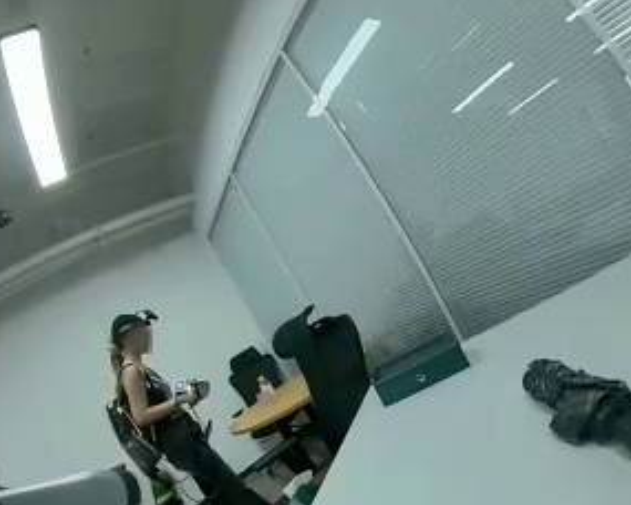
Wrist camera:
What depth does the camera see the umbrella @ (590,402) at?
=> I'd estimate 0.9 feet.
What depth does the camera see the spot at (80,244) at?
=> I'd estimate 8.1 feet.
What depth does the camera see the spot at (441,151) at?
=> I'd estimate 4.0 feet.
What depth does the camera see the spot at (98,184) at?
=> I'd estimate 8.8 feet.
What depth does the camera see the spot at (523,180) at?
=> I'd estimate 3.4 feet.
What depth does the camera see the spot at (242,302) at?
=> I'd estimate 10.3 feet.
